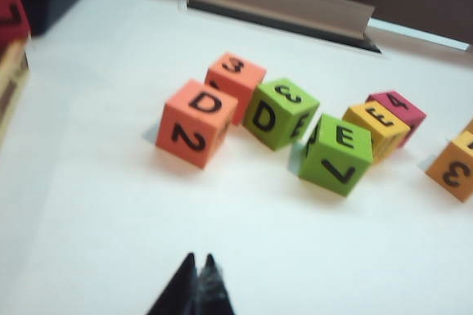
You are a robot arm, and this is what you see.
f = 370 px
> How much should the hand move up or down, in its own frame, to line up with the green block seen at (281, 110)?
8.6 centimetres down.
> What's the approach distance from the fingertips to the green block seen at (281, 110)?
About 25.3 centimetres.
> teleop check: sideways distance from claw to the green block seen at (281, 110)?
5.2 centimetres to the right.
